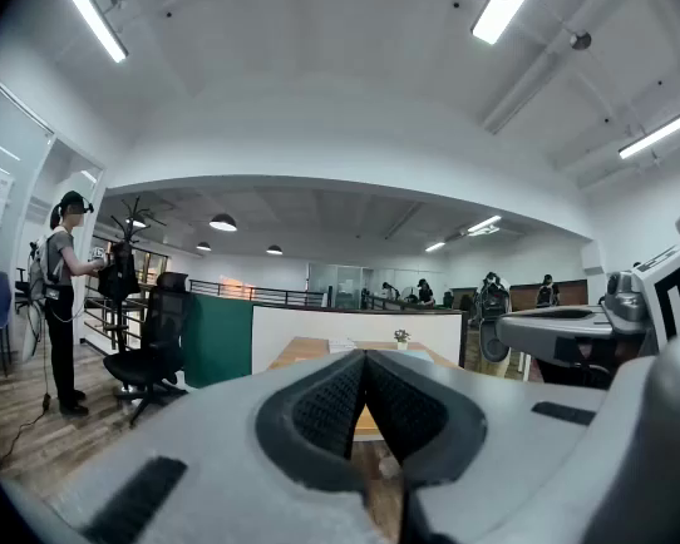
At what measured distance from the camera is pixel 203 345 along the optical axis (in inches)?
56.36

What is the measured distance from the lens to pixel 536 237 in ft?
10.639

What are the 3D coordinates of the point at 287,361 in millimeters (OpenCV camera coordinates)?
(-271, 460, 928)

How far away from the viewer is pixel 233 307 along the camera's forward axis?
1461 mm

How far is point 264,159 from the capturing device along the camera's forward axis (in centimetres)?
162.1

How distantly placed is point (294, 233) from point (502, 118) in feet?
20.726

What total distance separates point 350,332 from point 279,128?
2.135 m

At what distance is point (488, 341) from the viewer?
1543 millimetres

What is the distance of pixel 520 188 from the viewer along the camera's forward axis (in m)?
1.666

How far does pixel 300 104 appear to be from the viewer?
1.701m

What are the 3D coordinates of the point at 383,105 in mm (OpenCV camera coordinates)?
(462, -1954, 1708)

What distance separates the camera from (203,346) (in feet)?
4.694

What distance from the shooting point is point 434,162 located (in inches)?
65.43

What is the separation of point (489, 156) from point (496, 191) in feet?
1.787

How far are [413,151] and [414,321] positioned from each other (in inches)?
67.68

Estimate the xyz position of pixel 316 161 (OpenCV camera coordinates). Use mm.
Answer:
(-240, -1048, 1626)

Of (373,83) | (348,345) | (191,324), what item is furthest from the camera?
(373,83)

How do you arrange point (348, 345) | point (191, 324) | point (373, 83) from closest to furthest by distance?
point (348, 345) → point (191, 324) → point (373, 83)

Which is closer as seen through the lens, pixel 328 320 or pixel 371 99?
pixel 328 320

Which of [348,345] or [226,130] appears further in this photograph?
[226,130]

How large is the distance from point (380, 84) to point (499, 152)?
1.823 meters

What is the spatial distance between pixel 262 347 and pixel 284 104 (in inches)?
99.53
